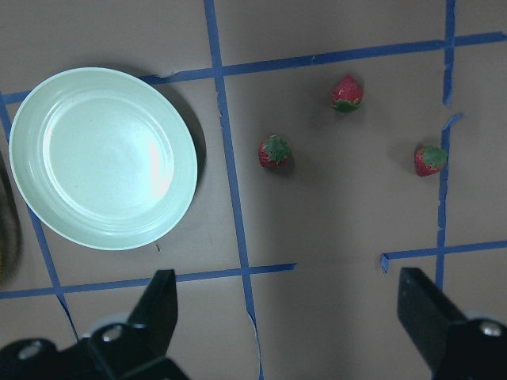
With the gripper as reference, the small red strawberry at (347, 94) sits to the right.
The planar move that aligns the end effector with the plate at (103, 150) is 19 centimetres left and 3 centimetres up.
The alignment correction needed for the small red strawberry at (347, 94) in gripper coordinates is 7 centimetres right and 9 centimetres up.
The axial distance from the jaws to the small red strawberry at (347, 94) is 23 centimetres.
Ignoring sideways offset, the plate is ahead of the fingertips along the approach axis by 25 centimetres.
